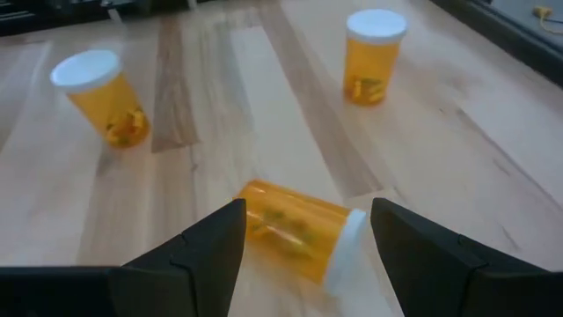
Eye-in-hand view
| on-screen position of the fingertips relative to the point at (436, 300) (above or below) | above |
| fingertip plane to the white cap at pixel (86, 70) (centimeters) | 11.1 |
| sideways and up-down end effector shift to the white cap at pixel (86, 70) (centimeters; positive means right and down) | [-14.8, -4.5] |
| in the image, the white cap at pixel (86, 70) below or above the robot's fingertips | above |
